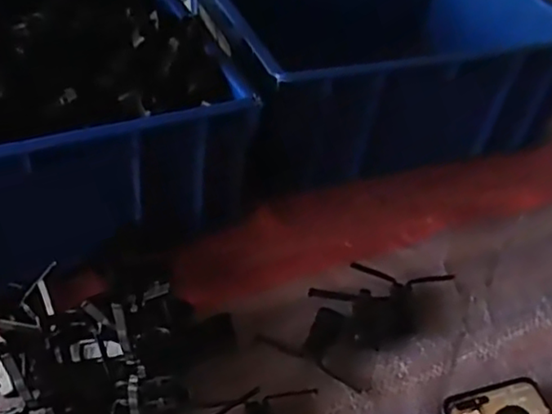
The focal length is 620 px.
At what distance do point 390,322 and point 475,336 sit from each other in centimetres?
6.9

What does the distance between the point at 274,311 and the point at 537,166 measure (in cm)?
35.6

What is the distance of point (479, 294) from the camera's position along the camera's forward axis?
20.14 inches

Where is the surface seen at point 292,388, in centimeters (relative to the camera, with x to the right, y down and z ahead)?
(1.2, 12.7, 42.2)

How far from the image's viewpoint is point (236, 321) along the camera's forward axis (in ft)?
1.477

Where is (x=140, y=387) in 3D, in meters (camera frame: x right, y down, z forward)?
(-0.081, 0.109, 0.363)

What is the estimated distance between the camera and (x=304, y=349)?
1.449 ft

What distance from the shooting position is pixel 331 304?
1.549ft

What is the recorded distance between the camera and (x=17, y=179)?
40.4 centimetres

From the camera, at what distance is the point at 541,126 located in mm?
680

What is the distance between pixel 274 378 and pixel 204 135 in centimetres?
18.1

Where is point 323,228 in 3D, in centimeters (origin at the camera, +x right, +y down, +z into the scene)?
(4.2, 2.0, 54.2)

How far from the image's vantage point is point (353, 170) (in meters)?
0.593

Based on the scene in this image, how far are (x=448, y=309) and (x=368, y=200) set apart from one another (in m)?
0.136

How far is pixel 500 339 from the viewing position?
475 mm

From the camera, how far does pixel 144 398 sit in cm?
36.4
